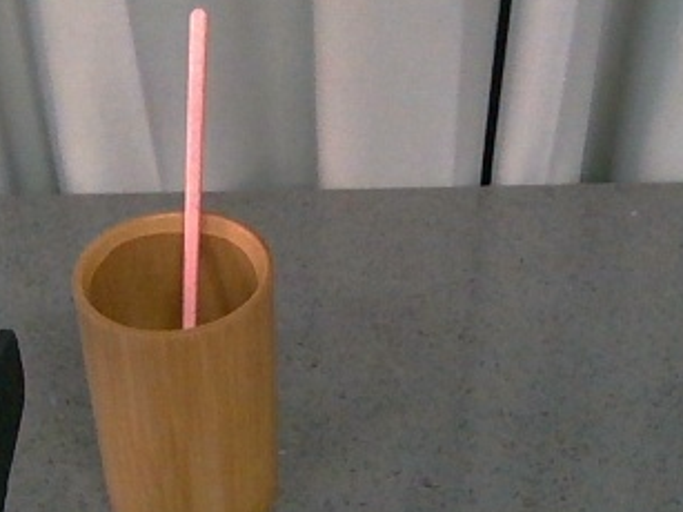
how far is point column 461, row 76 from point column 132, row 388 in real life
Report lengths in metres. Number only.
Answer:
0.356
Camera distance of point column 312, row 201 (metres)? Number only.
Answer:
0.649
Compare point column 461, row 76 with point column 668, row 410: which one is closer to the camera?
Answer:
point column 668, row 410
Between point column 572, row 335 and point column 132, row 388, which is further from where the shot was taken?
Answer:
point column 572, row 335
How far does the camera sit from point column 256, row 384 (metres)? Number only.
Answer:
0.372
distance from point column 256, row 384 to point column 312, row 201 (metres)? Number only.
Answer:
0.292
distance from camera to point column 354, row 70 (metres)? Number only.
Answer:
0.605
need distance point column 354, row 70 to point column 572, row 335
Report lengths in metres. Number only.
Answer:
0.226
